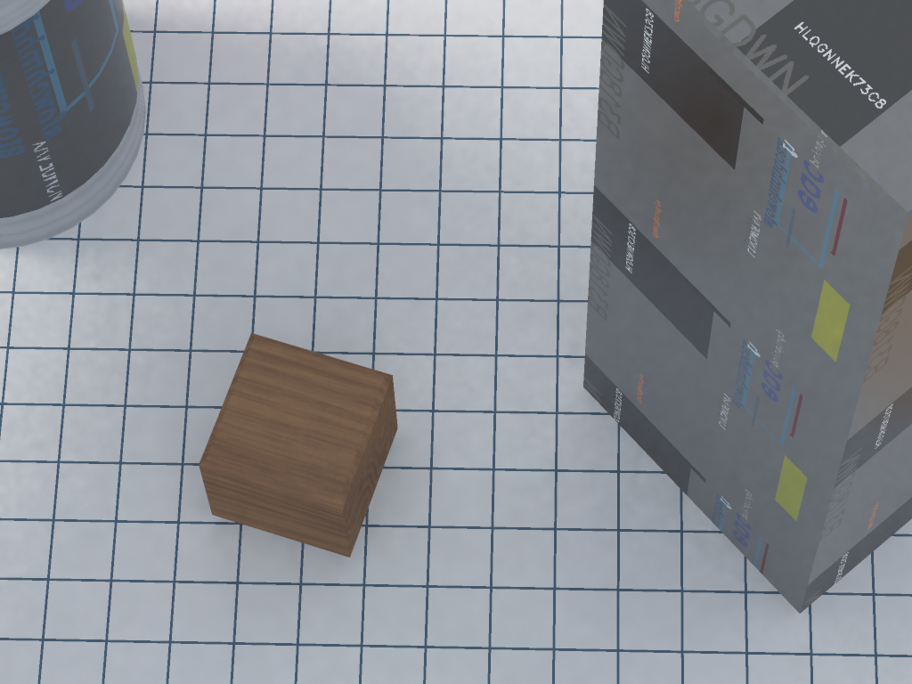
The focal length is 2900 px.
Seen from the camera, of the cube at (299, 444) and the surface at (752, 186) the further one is the cube at (299, 444).
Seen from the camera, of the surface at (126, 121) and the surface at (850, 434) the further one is the surface at (126, 121).
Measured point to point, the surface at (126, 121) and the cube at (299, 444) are 9.5 cm apart.
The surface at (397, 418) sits 63.4 cm from the camera.
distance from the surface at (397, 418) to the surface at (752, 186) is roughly 16.7 cm
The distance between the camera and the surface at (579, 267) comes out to 64.8 cm.
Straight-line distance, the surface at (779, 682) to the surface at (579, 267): 10.5 cm.
